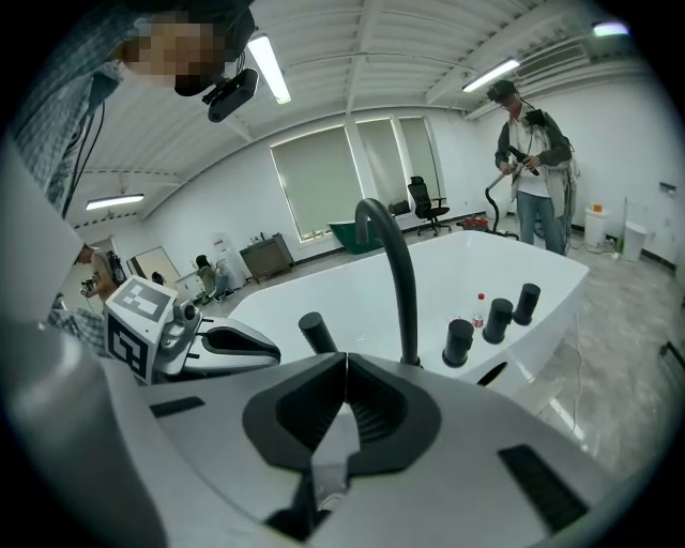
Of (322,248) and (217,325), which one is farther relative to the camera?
(322,248)

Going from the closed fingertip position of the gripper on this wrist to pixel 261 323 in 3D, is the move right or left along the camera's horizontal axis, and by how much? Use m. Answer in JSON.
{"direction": "left", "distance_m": 0.503}

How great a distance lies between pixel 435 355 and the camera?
279mm

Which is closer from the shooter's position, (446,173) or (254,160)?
(254,160)

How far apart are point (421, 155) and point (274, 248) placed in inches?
145.61

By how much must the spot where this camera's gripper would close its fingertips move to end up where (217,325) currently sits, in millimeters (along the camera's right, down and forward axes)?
(-148, 11, 51)

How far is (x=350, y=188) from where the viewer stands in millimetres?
3154

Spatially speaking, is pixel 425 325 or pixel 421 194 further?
pixel 421 194

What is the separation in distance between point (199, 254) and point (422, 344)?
4617 millimetres

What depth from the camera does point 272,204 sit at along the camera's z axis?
2.999 meters

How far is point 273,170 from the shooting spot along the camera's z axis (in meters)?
2.756

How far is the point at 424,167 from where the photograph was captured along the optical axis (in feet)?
10.019

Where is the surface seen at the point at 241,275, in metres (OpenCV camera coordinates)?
(-2.408, 0.062, 3.284)

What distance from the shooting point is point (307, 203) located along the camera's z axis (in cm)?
315.5

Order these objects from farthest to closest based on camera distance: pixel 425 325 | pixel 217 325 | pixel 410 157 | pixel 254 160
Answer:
1. pixel 410 157
2. pixel 254 160
3. pixel 425 325
4. pixel 217 325

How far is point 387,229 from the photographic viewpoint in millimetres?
176

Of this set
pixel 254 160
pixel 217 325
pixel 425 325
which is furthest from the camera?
pixel 254 160

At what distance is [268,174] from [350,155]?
1.717 metres

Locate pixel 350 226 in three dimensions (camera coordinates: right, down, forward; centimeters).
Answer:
(5.3, -79.3, 268.5)

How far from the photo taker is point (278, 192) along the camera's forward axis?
2.930 m

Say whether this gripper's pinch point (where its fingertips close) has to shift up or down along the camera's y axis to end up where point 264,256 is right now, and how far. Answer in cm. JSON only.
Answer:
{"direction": "up", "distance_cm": 36.8}

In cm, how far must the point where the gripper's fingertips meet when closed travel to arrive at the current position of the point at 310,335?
8.2

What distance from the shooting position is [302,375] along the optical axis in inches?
2.90

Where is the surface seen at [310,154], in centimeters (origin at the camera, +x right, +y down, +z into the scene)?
(-73.4, -238.1, 278.4)

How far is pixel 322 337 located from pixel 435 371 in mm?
230

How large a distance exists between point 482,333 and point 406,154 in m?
3.862

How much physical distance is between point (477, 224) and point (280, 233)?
3.396m
